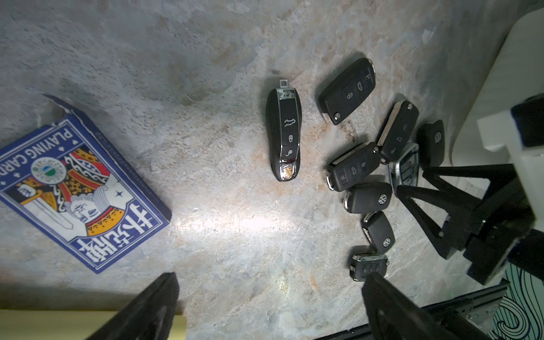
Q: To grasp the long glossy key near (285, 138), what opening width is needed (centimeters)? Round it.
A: Around 3cm
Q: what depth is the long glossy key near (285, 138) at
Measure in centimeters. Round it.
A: Around 16cm
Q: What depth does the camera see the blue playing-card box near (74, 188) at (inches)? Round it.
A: Around 5in
